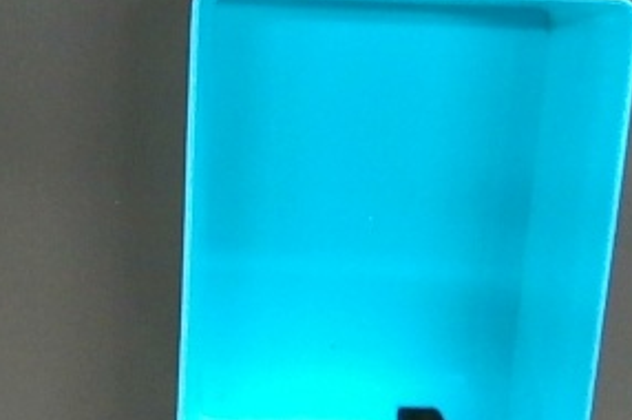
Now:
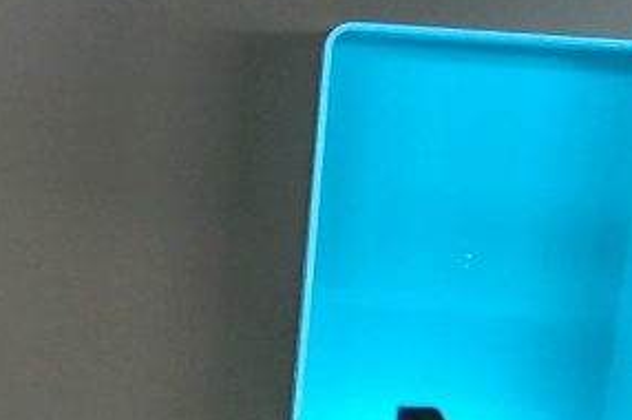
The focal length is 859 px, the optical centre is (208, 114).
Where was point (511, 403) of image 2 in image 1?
[412, 366]
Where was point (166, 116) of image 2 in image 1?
[49, 78]
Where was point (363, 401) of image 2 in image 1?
[261, 367]
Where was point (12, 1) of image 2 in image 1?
out of view
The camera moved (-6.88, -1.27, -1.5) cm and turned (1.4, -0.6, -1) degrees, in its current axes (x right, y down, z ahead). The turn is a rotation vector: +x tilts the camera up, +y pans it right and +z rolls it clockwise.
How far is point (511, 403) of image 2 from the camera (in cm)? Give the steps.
In image 1: (412, 366)
Lens distortion: small
Corrected for the turn = (412, 366) rotated by (-1.4, 0.6, 1) degrees = (418, 393)
Disparity in x = 418 - 511 = -93 px
Pixels from centre = 418 - 208 = 210 px
Depth = (focal length × move right - pixels from centre × move ahead) / disparity = (859 × (-6.88) - 210 × (-1.5)) / (-93) = (-5909.92 - (-315)) / (-93) = -5594.92 / (-93) = 60.2 cm
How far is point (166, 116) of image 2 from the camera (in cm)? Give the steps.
In image 1: (49, 78)
Lens distortion: small
Corrected for the turn = (49, 78) rotated by (-1.4, 0.6, 1) degrees = (59, 96)
Disparity in x = 59 - 166 = -107 px
Pixels from centre = 59 - 208 = -149 px
Depth = (focal length × move right - pixels from centre × move ahead) / disparity = (859 × (-6.88) - (-149) × (-1.5)) / (-107) = (-5909.92 - 223.5) / (-107) = -6133.42 / (-107) = 57.3 cm
